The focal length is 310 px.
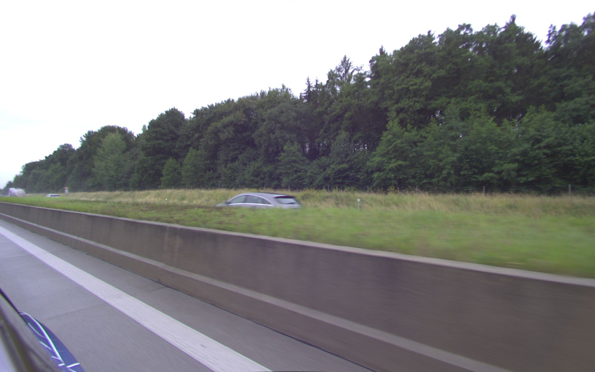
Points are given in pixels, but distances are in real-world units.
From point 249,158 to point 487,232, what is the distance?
61.1m

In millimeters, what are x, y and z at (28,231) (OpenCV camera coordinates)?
(-10083, 1709, 11803)

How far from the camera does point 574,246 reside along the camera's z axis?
2.41m

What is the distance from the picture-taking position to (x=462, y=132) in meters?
32.7

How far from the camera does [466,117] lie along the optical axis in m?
36.6

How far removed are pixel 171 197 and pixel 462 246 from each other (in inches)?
2216

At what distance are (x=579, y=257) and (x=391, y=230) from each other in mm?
1808

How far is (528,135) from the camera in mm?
27874

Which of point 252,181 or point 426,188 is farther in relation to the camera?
point 252,181

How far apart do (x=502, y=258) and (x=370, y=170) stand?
37.2m

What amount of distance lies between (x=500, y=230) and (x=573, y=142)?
107ft

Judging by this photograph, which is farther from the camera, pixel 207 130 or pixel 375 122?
pixel 207 130

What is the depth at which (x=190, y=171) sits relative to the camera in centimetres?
6954

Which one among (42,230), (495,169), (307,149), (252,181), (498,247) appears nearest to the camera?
(498,247)

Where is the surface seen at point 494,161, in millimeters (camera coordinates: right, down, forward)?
(19154, -2159, 29421)

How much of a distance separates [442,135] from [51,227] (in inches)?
1345

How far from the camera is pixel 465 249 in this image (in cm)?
256

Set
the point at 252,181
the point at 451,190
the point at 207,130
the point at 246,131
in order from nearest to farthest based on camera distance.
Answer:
the point at 451,190 < the point at 252,181 < the point at 246,131 < the point at 207,130

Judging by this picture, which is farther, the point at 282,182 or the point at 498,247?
the point at 282,182

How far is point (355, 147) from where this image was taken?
159 feet

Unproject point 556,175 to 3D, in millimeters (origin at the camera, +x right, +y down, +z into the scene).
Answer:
(23268, -804, 27327)

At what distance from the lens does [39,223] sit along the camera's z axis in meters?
11.0

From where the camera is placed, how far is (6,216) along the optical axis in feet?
52.4
